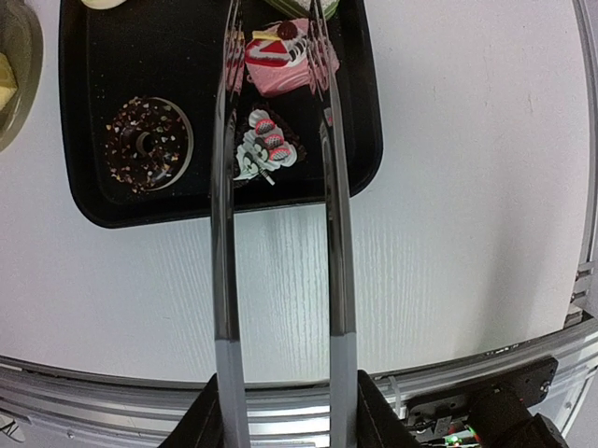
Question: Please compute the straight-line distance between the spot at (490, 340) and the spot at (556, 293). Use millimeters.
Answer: 96 millimetres.

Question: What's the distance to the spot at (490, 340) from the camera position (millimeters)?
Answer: 276 millimetres.

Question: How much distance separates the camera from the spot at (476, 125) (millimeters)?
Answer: 227 millimetres.

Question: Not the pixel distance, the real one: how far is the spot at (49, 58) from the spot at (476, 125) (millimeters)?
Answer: 382 millimetres.

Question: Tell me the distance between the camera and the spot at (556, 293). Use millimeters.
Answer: 265 millimetres.

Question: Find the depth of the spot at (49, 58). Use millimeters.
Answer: 210 millimetres.

